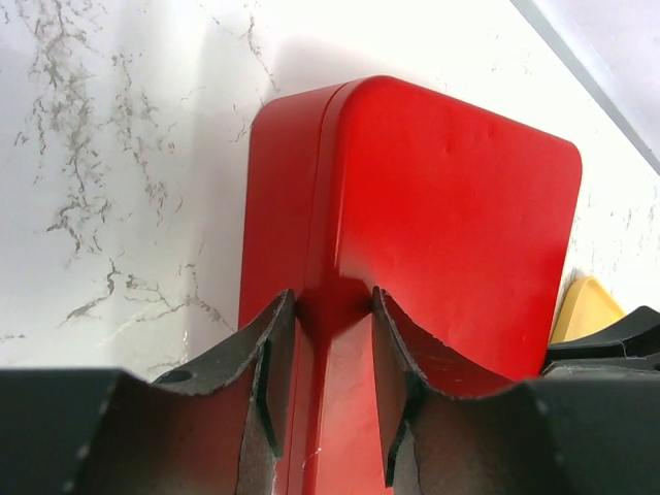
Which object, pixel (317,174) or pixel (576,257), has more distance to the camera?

Of pixel (317,174) and pixel (576,257), the one with the larger depth is pixel (576,257).

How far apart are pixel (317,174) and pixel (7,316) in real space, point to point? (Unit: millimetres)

The real-world distance between pixel (317,174) and pixel (7,316) is approximately 116 mm.

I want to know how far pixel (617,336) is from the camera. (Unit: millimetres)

Judging by eye, pixel (617,336) is 287 mm from the camera.

